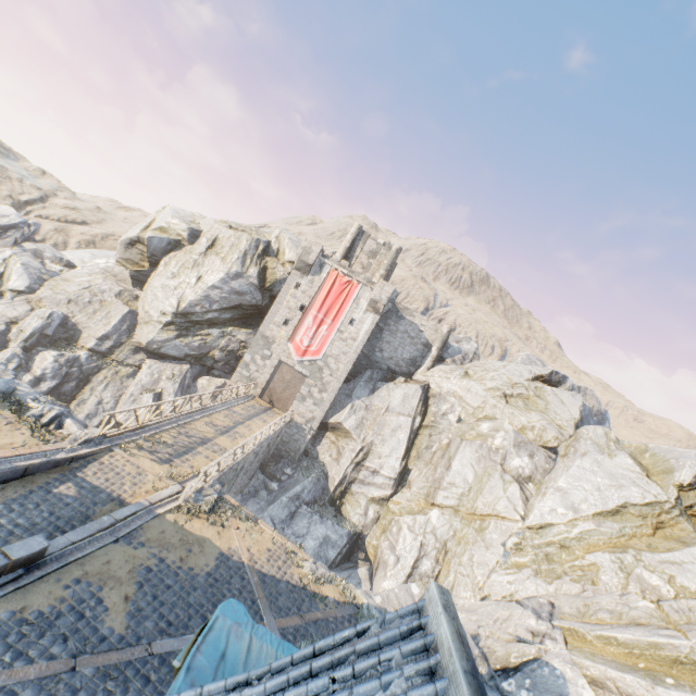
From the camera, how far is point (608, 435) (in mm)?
23641

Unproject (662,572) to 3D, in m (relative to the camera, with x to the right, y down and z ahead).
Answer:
(14.70, 10.49, 16.25)

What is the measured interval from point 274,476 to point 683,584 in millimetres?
25305

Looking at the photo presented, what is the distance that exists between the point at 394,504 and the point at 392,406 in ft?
26.9

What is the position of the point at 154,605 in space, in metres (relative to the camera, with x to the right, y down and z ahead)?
(-4.80, 6.40, 8.66)

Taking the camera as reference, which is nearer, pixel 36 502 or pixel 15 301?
pixel 36 502

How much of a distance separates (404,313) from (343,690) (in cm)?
3269

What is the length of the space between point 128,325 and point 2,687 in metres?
31.5

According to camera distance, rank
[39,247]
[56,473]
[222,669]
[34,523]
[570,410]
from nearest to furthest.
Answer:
[222,669]
[34,523]
[56,473]
[570,410]
[39,247]

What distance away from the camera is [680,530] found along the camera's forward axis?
18.0m

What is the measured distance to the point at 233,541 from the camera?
12.3 m

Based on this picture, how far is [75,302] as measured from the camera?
32219mm

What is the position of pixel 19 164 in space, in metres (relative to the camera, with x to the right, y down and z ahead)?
(-60.44, -33.67, 63.94)

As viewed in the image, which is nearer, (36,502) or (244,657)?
(244,657)

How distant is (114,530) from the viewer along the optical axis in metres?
10.0

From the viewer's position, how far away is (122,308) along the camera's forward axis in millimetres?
33094

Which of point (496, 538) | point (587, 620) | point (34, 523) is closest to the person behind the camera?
point (34, 523)

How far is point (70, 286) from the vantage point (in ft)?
108

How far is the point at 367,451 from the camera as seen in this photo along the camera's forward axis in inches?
1154

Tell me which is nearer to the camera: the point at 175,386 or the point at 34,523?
the point at 34,523

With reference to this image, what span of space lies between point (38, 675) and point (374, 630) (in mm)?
7599

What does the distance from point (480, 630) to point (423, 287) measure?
68279mm

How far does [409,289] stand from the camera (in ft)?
240
